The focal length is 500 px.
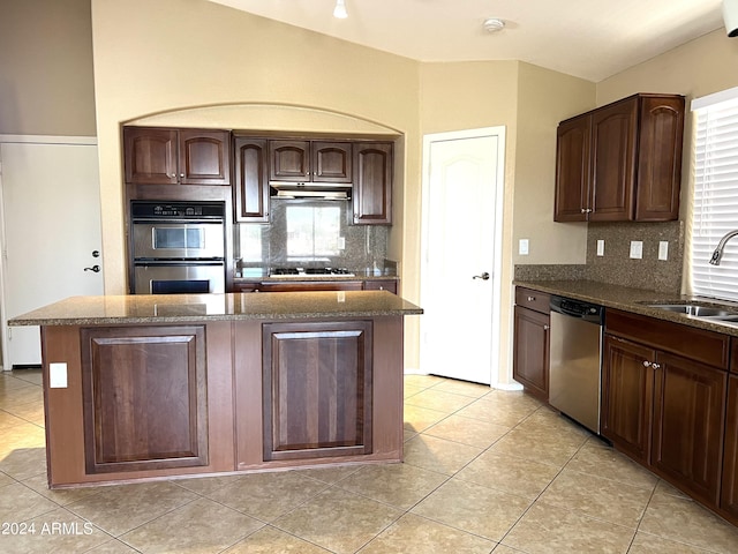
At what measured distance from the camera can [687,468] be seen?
240cm

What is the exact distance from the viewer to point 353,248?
505cm

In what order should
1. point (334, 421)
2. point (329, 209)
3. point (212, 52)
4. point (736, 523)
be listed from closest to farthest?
point (736, 523), point (334, 421), point (212, 52), point (329, 209)

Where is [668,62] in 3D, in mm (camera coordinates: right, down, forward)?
(2046, -1463, 3439)

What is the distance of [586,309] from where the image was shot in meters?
3.20

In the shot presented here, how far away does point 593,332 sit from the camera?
3.14 meters

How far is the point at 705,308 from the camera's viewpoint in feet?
9.41

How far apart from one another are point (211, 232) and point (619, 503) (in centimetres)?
344

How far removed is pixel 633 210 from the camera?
10.8 ft

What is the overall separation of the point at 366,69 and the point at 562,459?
131 inches

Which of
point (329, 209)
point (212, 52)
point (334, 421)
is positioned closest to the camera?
point (334, 421)

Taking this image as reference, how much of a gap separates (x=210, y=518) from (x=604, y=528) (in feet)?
5.77

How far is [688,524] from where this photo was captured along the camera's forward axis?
2.26 meters

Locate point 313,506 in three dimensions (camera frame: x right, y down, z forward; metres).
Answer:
(-0.26, 1.08, 2.38)

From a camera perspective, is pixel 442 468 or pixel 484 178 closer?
pixel 442 468

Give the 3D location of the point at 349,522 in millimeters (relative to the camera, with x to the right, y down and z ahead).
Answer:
(-85, 1094, 2246)

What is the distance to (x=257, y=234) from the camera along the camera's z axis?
4898 millimetres

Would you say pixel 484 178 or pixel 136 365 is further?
pixel 484 178

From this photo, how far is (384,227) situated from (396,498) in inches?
119

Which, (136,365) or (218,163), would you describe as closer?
(136,365)

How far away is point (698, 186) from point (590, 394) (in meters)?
1.47

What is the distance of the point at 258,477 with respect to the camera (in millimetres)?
2658

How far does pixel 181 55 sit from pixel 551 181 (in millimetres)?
3146
